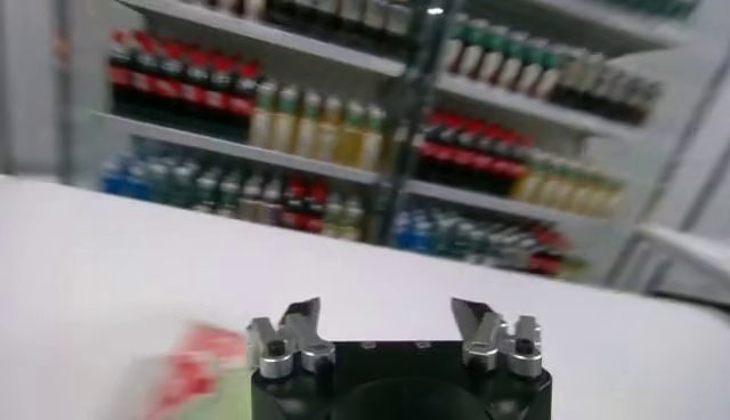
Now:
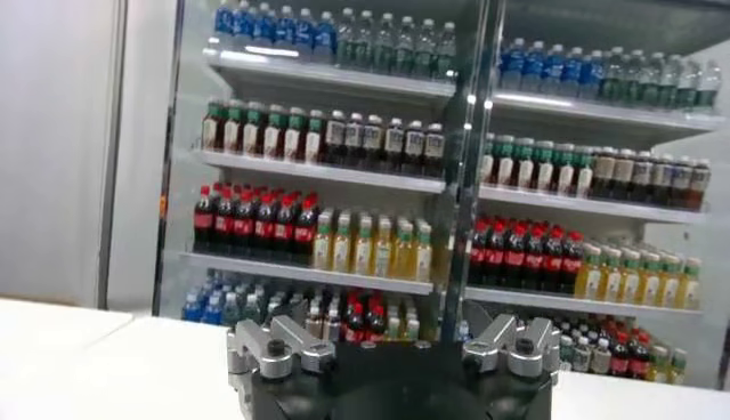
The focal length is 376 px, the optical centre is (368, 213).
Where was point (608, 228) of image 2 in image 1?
[554, 137]
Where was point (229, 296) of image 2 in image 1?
[157, 167]
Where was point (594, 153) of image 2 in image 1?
[562, 55]
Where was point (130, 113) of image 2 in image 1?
out of view
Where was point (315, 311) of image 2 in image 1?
[253, 190]
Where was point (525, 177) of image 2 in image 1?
[488, 71]
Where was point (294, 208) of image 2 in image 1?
[232, 74]
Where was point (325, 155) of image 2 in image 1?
[270, 13]
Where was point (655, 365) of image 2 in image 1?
[566, 264]
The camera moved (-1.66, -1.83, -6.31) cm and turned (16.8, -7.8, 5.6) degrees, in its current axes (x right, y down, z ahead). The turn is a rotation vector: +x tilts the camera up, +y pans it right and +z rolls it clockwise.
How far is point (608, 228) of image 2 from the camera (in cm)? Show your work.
Match in image 1: (554, 137)
Lens distortion: small
Without the rotation = (554, 137) rotated by (-16.8, 7.8, -5.6) degrees = (614, 225)
Disparity in x = 614 - 608 = 6 px, too small to triangulate
Depth by eye: about 168.7 cm
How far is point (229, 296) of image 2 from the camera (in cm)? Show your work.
Match in image 1: (157, 167)
Lens distortion: small
Without the rotation = (157, 167) rotated by (-16.8, 7.8, -5.6) degrees = (220, 295)
Disparity in x = 220 - 229 = -9 px, too small to triangulate
Depth by eye: about 131.4 cm
